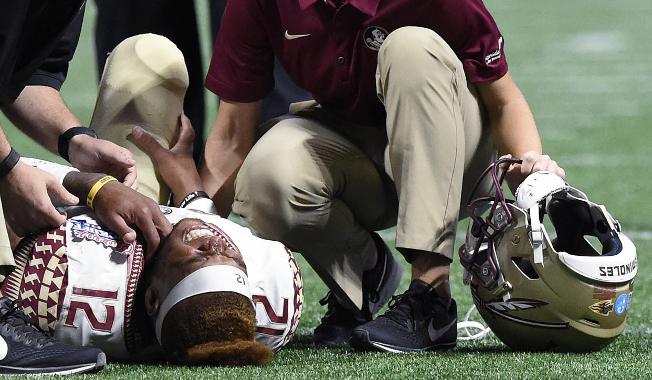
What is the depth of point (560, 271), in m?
14.456
